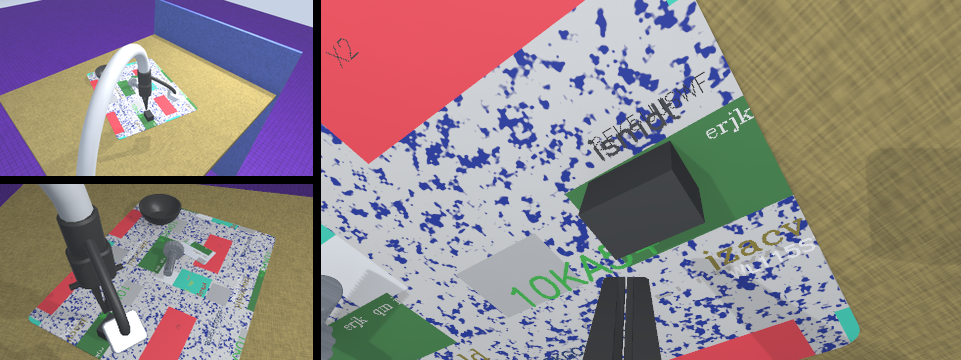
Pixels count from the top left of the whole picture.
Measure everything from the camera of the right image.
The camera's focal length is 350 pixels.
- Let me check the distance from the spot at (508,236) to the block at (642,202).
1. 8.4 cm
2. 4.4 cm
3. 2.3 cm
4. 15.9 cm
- 1.
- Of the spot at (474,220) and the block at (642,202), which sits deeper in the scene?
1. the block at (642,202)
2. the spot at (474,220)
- 2.
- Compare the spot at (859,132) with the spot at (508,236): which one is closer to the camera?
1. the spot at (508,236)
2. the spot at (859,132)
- 2.
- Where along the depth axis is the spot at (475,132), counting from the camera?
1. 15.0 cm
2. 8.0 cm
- 1.
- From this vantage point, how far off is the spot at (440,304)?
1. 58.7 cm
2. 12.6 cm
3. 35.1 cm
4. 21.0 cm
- 4.
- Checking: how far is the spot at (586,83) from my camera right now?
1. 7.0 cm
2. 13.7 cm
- 2.
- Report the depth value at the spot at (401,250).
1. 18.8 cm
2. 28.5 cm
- 1.
